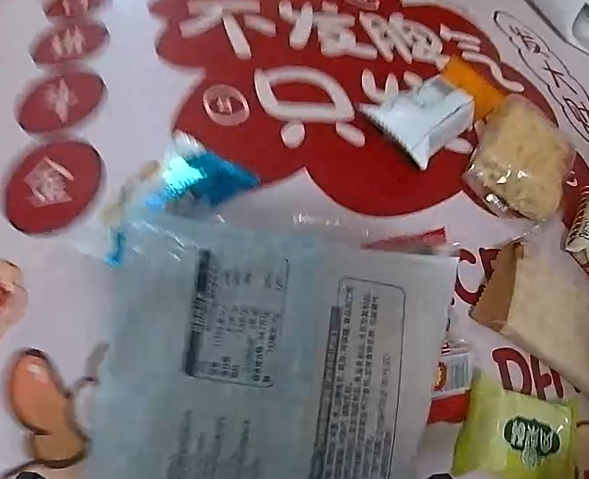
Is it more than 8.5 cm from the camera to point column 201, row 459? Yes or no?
yes
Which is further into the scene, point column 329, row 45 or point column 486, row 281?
point column 329, row 45
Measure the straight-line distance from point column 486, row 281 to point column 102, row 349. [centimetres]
19.3
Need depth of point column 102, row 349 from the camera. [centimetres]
16.7
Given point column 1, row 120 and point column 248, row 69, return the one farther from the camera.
point column 248, row 69
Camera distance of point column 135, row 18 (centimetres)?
29.3
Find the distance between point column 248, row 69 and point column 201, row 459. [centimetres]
23.3
